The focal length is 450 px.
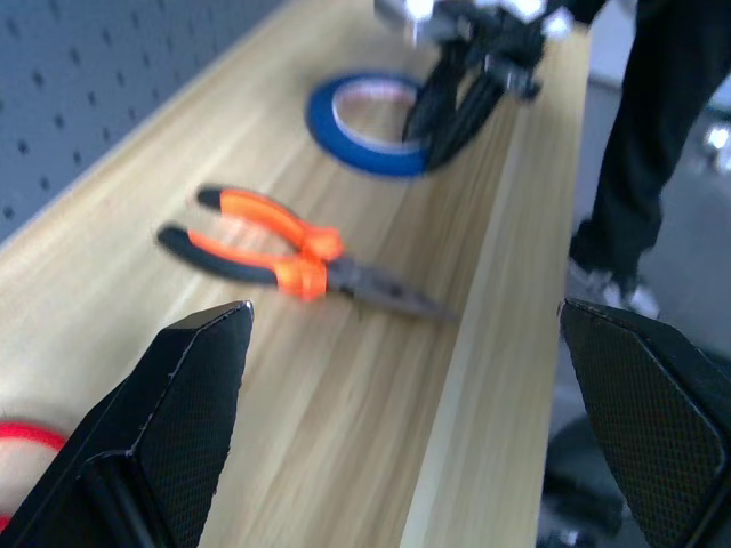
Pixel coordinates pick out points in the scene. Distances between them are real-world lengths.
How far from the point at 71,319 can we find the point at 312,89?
8.91 inches

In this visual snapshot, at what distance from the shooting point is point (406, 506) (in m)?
0.181

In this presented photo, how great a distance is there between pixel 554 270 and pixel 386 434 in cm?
14.7

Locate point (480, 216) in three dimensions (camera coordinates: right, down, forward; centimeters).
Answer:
(7.2, -3.8, 28.1)

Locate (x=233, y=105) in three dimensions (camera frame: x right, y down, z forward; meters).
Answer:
(-0.091, -0.119, 0.311)

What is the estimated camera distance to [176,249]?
0.230m

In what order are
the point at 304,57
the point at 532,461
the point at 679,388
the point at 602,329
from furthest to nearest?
1. the point at 304,57
2. the point at 532,461
3. the point at 602,329
4. the point at 679,388

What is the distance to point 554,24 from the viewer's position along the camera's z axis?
0.275 m

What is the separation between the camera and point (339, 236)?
0.257m

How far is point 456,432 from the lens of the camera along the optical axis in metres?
0.203

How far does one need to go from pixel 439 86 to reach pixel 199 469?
289mm

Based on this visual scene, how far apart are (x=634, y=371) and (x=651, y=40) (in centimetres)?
92.3

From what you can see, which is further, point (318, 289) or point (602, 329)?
point (318, 289)

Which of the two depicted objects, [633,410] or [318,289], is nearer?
[633,410]

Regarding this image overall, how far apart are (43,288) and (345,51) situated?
285 millimetres

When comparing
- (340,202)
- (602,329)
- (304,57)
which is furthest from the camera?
(304,57)

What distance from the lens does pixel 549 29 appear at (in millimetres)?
271

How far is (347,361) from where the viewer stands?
21.5 centimetres

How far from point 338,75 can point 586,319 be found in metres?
0.306

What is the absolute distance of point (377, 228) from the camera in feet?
0.869

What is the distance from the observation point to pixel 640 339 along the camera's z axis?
0.074 metres

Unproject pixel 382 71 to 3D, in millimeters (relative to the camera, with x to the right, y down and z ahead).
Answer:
(14, -164, 358)

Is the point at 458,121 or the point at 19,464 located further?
the point at 458,121
